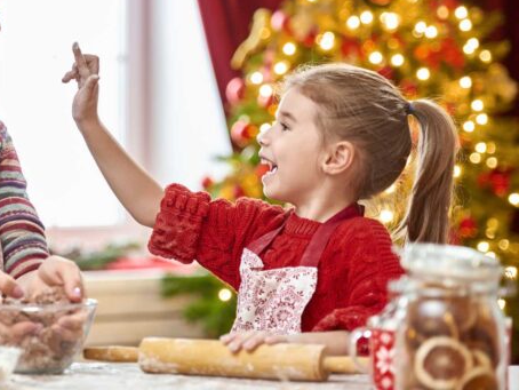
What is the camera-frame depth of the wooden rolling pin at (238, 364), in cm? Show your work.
Edge pixels: (84, 352), (357, 366)
Physical span across the view ≈ 28.6 cm
Apparent span = sqrt((357 - 84)^2 + (366 - 352)^2) = 273 px
Focal length ≈ 1900 px
Depth = focal length * physical span / apparent span = 1900 * 28.6 / 273 = 199.0 cm
